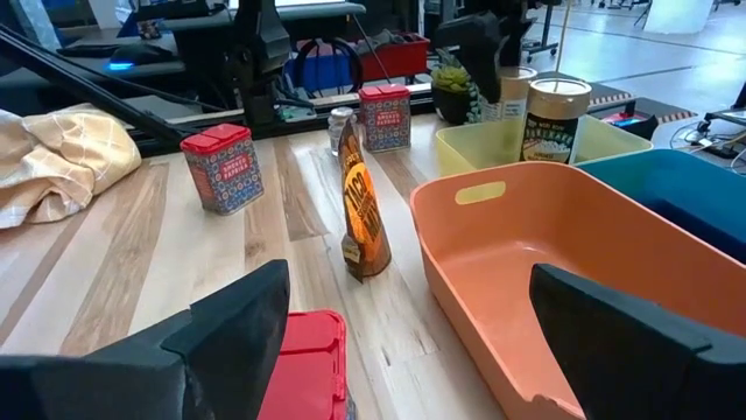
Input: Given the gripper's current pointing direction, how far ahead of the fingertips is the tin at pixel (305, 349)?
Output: 3.7 centimeters.
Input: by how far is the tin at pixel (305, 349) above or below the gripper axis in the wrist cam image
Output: Down: 5.7 centimeters.
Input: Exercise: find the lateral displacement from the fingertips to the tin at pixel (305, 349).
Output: Left: 4.2 centimeters.
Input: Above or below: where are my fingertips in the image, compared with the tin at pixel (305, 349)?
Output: Above.
